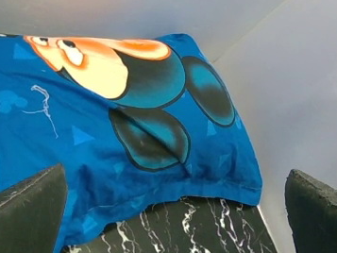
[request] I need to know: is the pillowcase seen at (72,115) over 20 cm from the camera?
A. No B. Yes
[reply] B. Yes
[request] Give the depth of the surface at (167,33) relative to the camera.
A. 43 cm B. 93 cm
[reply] B. 93 cm
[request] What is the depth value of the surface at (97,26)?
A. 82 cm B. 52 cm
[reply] A. 82 cm
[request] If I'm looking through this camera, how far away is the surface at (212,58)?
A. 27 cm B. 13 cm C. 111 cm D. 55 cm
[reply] C. 111 cm
